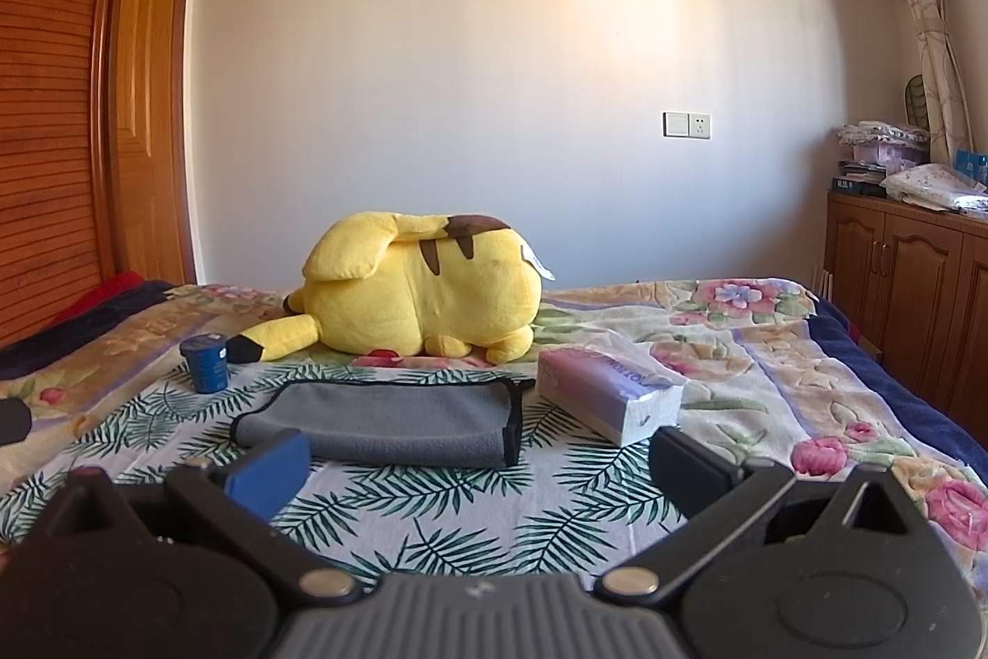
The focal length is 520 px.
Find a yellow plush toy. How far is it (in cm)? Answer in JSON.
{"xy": [442, 285], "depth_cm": 79.1}
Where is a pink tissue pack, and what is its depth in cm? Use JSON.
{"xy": [612, 386], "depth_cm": 50.7}
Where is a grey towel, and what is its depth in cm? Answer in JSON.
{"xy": [399, 411], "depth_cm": 56.8}
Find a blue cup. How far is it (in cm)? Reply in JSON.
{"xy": [206, 351], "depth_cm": 60.2}
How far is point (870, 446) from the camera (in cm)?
46.5
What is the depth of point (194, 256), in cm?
192.5
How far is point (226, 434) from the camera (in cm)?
51.8
